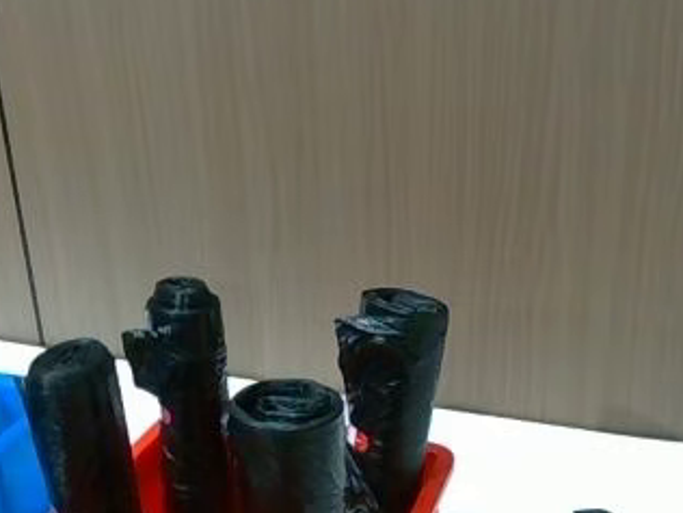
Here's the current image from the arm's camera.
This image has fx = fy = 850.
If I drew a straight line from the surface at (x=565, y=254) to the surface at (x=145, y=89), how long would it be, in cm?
Approximately 33.2 centimeters
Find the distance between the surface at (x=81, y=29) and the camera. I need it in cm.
Approximately 65.2 centimeters
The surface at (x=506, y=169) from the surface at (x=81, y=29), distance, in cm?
Approximately 33.6 centimeters
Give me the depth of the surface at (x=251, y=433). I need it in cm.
Approximately 32.6 centimeters
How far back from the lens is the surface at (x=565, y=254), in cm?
Approximately 58.0 centimeters
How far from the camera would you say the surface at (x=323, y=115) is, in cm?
Approximately 60.8 centimeters
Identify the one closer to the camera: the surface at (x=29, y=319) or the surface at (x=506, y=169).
The surface at (x=506, y=169)
